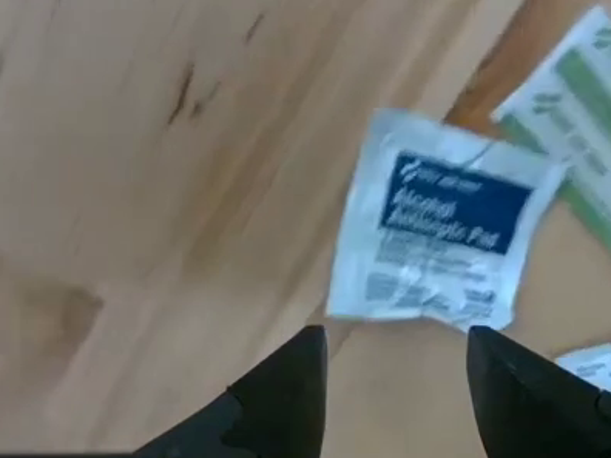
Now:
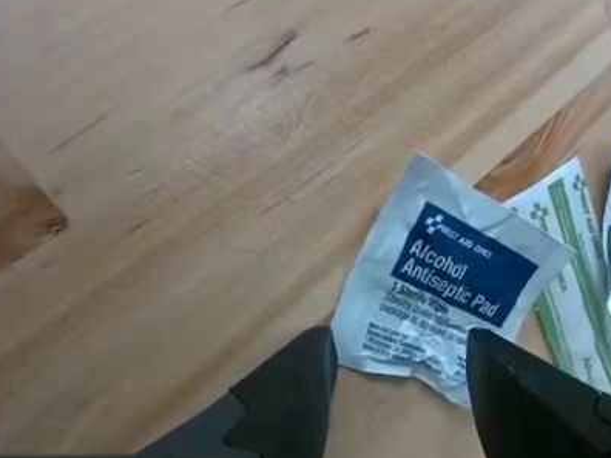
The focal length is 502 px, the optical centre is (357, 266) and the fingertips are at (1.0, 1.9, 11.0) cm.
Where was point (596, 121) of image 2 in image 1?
out of view
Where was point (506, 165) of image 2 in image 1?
[487, 68]
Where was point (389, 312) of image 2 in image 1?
[386, 261]
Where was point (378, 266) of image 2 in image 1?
[365, 221]
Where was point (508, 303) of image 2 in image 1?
[508, 230]
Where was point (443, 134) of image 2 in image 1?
[394, 76]
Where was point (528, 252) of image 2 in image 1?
[520, 175]
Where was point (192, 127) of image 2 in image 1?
[151, 191]
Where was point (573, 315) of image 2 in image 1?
out of view
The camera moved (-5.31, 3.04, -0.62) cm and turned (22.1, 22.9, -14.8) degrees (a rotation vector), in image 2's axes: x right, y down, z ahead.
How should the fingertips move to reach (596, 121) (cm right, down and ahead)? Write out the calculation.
In image 1: out of view, so can't triangulate
Depth by eye ≈ 14.4 cm
Right of the camera = (x - centre x) × depth / focal length = (596 - 357) × 14.4 / 502 = 6.9 cm
Down from the camera = (y - centre y) × depth / focal length = (121 - 266) × 14.4 / 502 = -4.2 cm
Offset = (right, down, depth) - fingertips = (6.9, -4.2, 14.4) - (1.0, 1.9, 11.0) = (5.9, -6.1, 3.4) cm
Is that point where the fingertips would close? no
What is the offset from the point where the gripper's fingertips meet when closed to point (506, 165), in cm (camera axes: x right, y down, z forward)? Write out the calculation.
In image 1: (487, 68)
Lens distortion: small
Corrected for the turn = (487, 68) rotated by (-22.1, -22.9, 14.8) degrees = (299, 285)
Disparity in x = 299 - 506 = -207 px
Pixels from centre = 299 - 357 = -58 px
Depth = (focal length × move right - pixels from centre × move ahead) / disparity = (502 × (-5.31) - (-58) × (-0.62)) / (-207) = (-2665.62 - 35.96) / (-207) = -2701.58 / (-207) = 13.1 cm
Right of the camera = (x - centre x) × depth / focal length = (506 - 357) × 13.1 / 502 = 3.9 cm
Down from the camera = (y - centre y) × depth / focal length = (165 - 266) × 13.1 / 502 = -2.6 cm
Offset = (right, down, depth) - fingertips = (3.9, -2.6, 13.1) - (1.0, 1.9, 11.0) = (2.9, -4.5, 2.1) cm
Is that point where the fingertips would close? no
